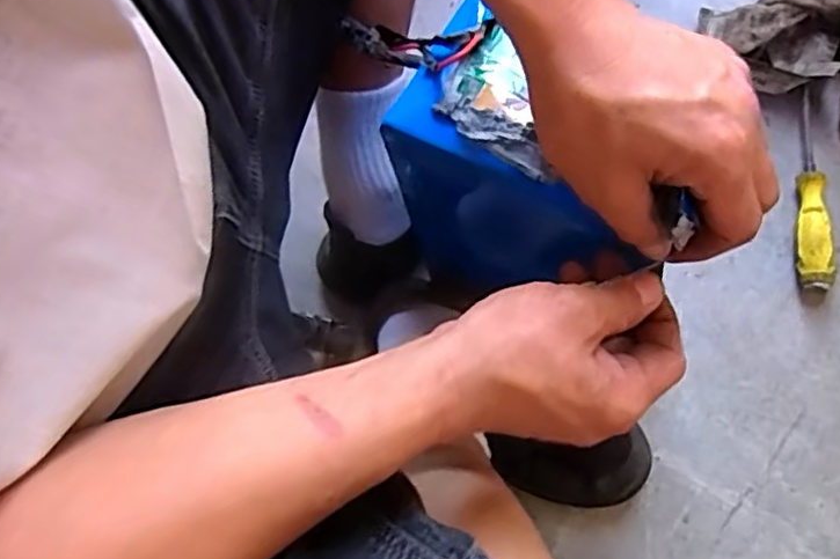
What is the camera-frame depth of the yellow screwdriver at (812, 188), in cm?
71.0
